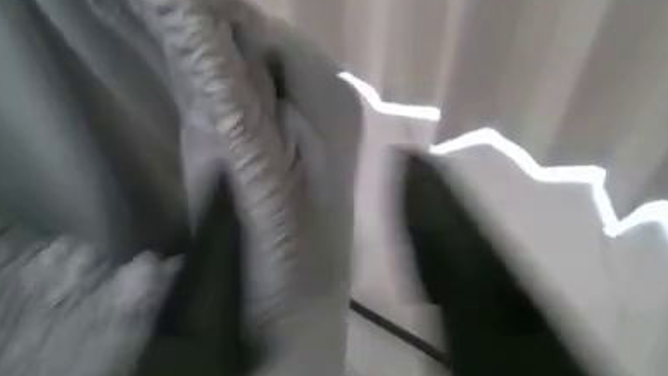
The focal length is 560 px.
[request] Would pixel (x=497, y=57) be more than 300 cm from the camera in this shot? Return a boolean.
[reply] false
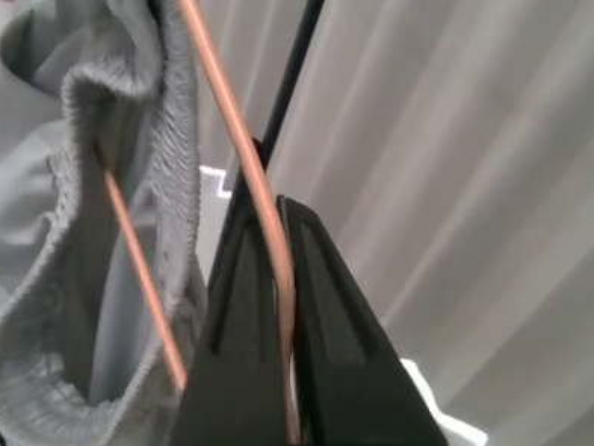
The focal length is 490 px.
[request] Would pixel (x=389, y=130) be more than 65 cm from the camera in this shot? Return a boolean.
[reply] true
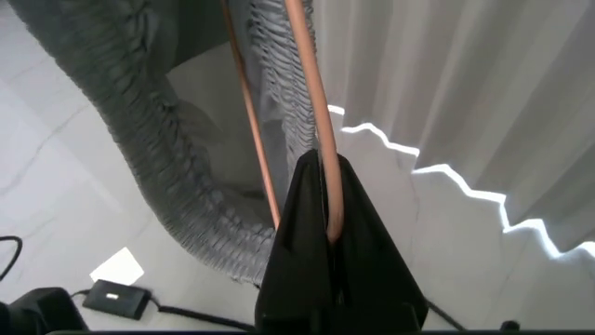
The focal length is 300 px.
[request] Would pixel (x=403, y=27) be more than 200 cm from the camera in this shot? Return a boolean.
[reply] false
